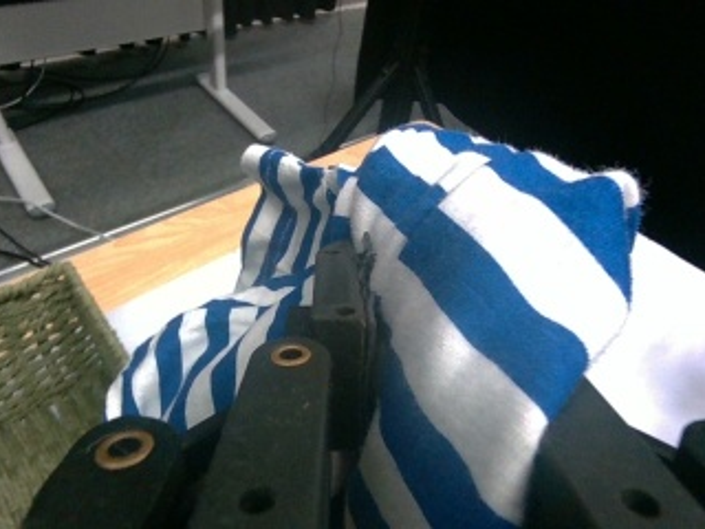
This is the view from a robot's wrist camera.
The vector from the spot at pixel [688, 208] to the cloth at [485, 274] has a length of 116.4 cm.
The vector from the spot at pixel [626, 76] to the spot at pixel [450, 358] has a length of 122.9 cm.
The vector from the spot at pixel [1, 195] to the spot at pixel [243, 413] has a length of 161.6 cm.
The vector from the spot at pixel [690, 355] to the spot at pixel [126, 51] has a length of 219.8 cm.
Measured from the camera, the farther of the spot at pixel [626, 76] and the cloth at [485, 274] is the spot at pixel [626, 76].
